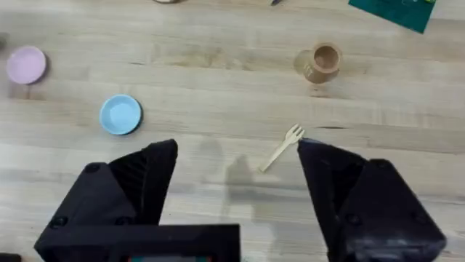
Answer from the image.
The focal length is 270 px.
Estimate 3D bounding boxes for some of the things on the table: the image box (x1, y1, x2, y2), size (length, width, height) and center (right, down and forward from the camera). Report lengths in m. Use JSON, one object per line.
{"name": "brown cup", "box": [304, 43, 341, 84], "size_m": [0.066, 0.053, 0.058], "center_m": [0.167, -0.122, 0.496]}

